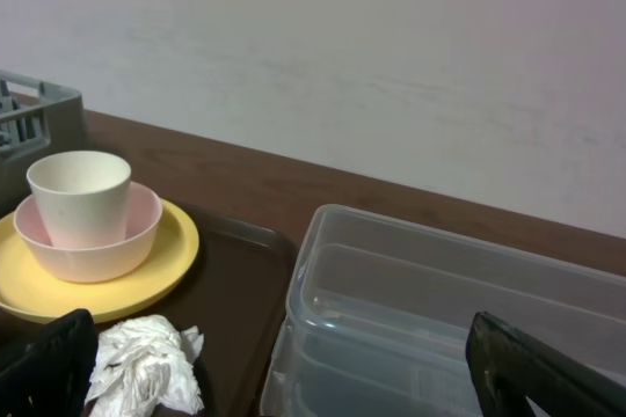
In the image, the sideways direction away from the white cup for the gripper is right.
Toward the yellow plate at (39, 297), the white cup must move in the image in this vertical direction: down.
The sideways direction that takes the gripper away from the yellow plate at (39, 297) is right.
